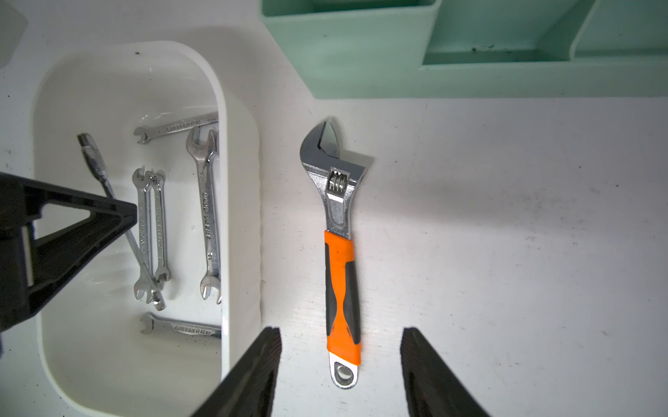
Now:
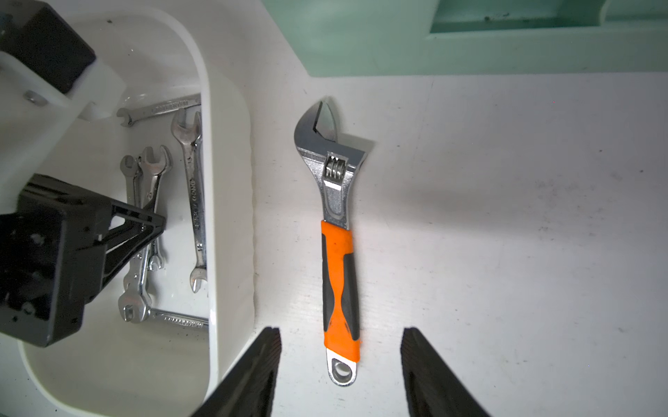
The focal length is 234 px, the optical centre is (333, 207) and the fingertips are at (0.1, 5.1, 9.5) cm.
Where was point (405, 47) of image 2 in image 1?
[400, 75]
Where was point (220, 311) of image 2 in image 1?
[232, 316]
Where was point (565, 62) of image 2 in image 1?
[544, 89]
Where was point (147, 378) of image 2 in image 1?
[158, 383]
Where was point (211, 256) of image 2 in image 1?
[224, 263]
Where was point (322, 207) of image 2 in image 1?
[325, 218]
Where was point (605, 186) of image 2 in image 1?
[585, 199]
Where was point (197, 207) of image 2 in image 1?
[209, 218]
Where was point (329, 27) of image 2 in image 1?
[333, 58]
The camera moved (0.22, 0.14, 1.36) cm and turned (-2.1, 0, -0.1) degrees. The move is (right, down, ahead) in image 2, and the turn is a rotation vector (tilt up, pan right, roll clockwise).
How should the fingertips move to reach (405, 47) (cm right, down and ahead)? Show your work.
Same point in image 1: (400, 75)
Lens distortion: small
Without the rotation = (400, 75) rotated by (2.1, 0, 0.1) degrees = (402, 64)
Parallax in y = 64 - 47 = 17 px
Pixels from centre = 64 - 207 = -143 px
Depth = (focal length × move down - pixels from centre × move ahead) / parallax = (234 × 0.14 - (-143) × 1.36) / 17 = (32.76 - (-194.48)) / 17 = 227.24 / 17 = 13.4 cm
Right of the camera ≈ 4.1 cm
Down from the camera ≈ -8.6 cm
Offset = (right, down, depth) - fingertips = (4.1, -8.6, 13.4) - (0.1, 5.1, 9.5) = (4.0, -13.7, 3.9) cm
Between the fingers? no
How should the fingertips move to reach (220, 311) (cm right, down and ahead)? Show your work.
Same point in image 1: (232, 316)
Lens distortion: small
Without the rotation = (232, 316) rotated by (2.1, 0, 0.1) degrees = (233, 306)
Parallax in x = 233 - 220 = 13 px
Pixels from centre = 233 - 333 = -100 px
Depth = (focal length × move right - pixels from centre × move ahead) / parallax = (234 × 0.22 - (-100) × 1.36) / 13 = (51.48 - (-136)) / 13 = 187.48 / 13 = 14.4 cm
Right of the camera ≈ -7.0 cm
Down from the camera ≈ 6.0 cm
Offset = (right, down, depth) - fingertips = (-7.0, 6.0, 14.4) - (0.1, 5.1, 9.5) = (-7.1, 0.9, 4.9) cm
Between the fingers? no
